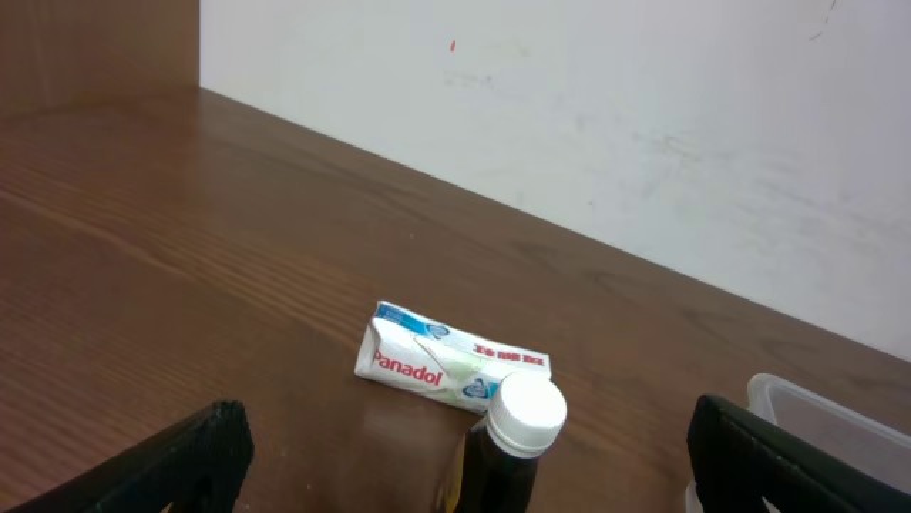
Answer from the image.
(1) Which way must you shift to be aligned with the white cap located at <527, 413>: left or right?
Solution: Right, as far as I can tell.
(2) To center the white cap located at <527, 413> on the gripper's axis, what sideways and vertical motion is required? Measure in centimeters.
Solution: Move the gripper 2.8 cm to the right and 6.4 cm down.
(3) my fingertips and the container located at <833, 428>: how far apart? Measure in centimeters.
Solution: The gap is 27.7 cm.
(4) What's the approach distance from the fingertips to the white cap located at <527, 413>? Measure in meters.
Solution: Approx. 0.066 m.
